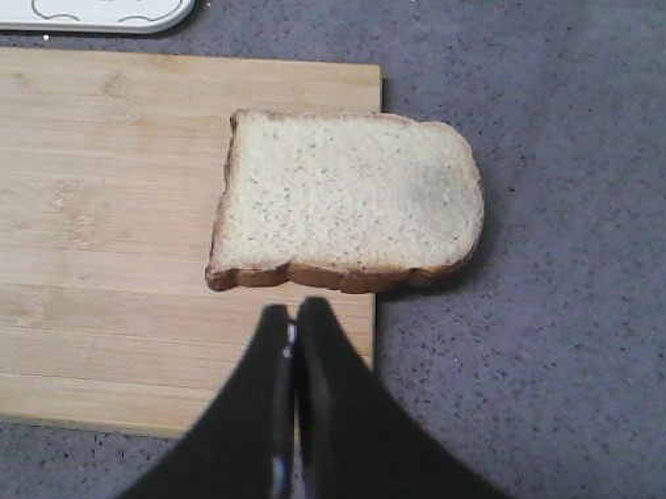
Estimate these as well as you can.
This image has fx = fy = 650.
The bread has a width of 13.7 cm.
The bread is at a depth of 34.3 cm.
